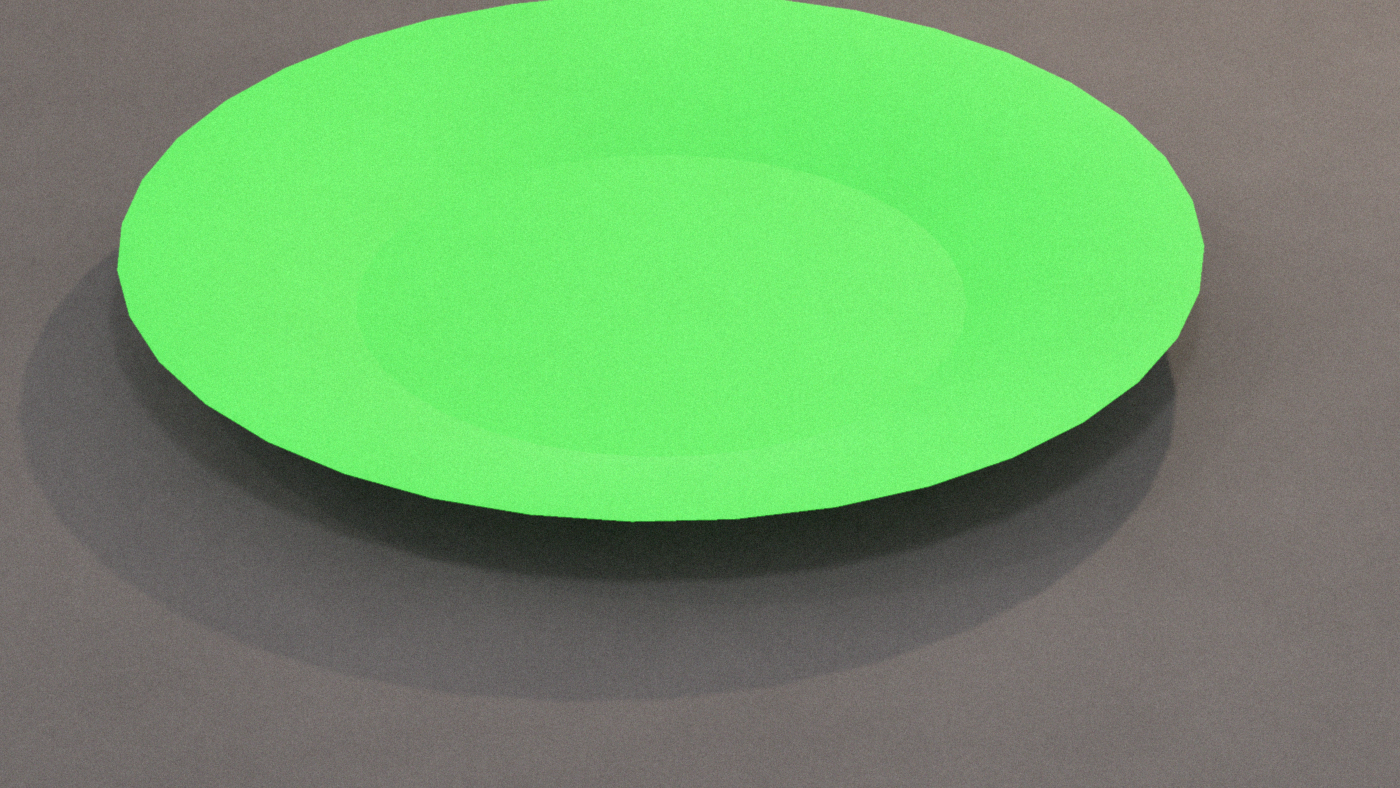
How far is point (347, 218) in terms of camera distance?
3.102ft

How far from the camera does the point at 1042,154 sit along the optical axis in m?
0.954

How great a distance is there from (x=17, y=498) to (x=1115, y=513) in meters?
0.178

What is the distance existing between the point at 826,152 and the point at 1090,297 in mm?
77

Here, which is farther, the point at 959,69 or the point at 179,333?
the point at 959,69

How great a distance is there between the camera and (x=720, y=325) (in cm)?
91.9

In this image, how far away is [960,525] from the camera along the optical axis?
0.872m

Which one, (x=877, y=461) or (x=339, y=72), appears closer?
(x=877, y=461)

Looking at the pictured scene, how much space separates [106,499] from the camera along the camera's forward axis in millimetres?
879

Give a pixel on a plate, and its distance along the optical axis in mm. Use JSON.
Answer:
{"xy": [660, 258], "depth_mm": 940}

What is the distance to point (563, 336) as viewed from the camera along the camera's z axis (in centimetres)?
91.6

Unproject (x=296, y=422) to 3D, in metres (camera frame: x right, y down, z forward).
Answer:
(-0.065, 0.005, 0.871)

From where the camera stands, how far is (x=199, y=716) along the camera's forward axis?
0.825 meters

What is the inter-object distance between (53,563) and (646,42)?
7.17 inches

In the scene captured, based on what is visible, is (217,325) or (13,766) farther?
(217,325)

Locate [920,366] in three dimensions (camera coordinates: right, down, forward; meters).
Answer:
(0.037, -0.005, 0.908)

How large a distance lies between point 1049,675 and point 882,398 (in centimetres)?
8.0

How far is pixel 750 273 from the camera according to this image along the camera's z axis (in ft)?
3.067
